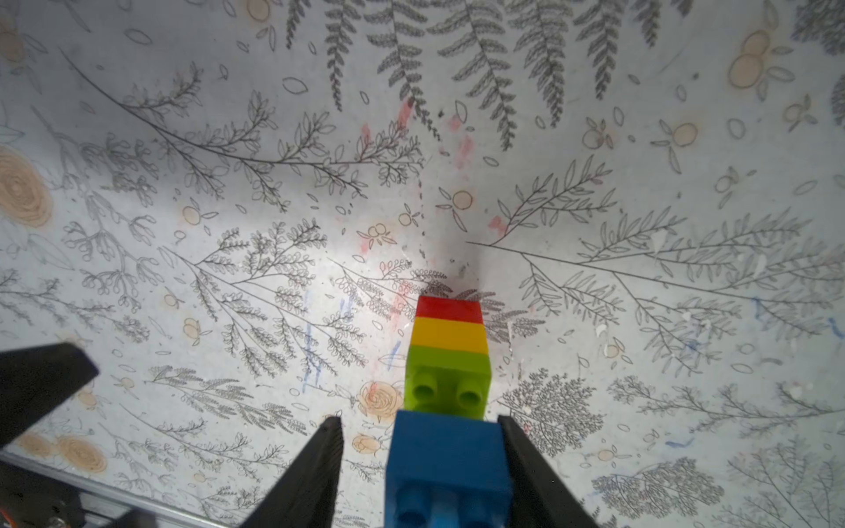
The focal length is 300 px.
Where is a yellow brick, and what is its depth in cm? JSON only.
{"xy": [447, 334], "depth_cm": 12.4}
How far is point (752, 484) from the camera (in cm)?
17.6
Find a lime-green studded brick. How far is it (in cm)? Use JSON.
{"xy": [447, 376], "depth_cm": 10.7}
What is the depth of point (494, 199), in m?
0.131
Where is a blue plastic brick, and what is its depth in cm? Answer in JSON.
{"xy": [447, 486], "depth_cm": 7.3}
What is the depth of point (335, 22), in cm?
11.3
